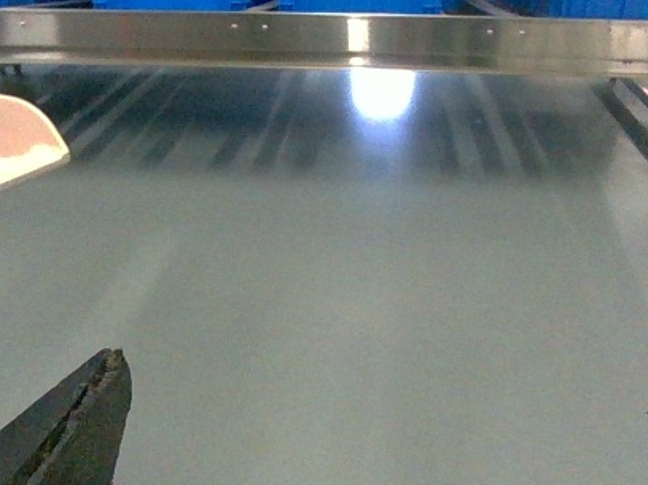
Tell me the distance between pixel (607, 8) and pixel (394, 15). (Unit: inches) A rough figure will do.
15
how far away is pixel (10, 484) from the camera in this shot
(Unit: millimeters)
71
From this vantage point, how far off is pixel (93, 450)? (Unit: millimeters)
87
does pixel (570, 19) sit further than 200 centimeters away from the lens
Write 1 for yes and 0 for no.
0
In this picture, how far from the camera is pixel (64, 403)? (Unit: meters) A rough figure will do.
0.08
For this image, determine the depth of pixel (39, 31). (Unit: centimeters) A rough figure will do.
121
